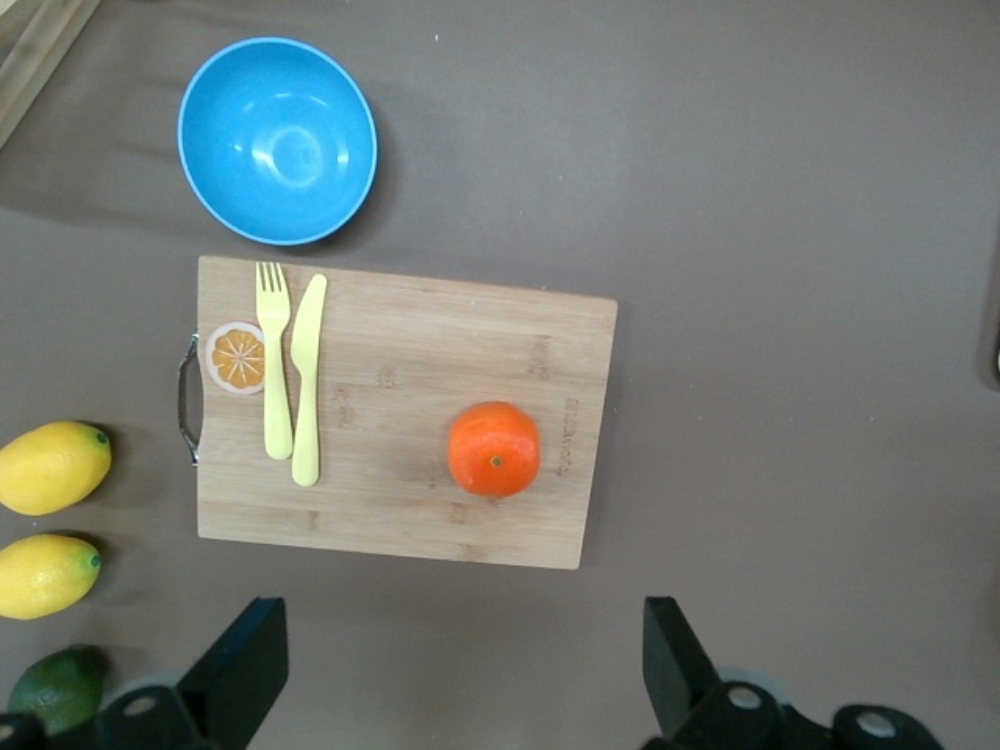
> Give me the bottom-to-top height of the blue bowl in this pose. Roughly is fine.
5cm
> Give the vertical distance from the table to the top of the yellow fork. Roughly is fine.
2cm
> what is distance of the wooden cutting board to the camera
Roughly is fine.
49cm
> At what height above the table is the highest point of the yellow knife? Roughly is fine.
2cm
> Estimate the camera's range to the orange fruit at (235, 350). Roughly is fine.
48cm
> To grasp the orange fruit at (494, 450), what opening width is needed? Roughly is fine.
7cm
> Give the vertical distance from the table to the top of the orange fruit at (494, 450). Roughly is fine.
7cm
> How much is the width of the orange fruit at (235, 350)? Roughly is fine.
4cm
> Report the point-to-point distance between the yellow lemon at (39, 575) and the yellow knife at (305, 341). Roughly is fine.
28cm
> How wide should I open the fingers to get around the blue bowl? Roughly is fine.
13cm
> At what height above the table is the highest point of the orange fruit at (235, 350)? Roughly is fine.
2cm
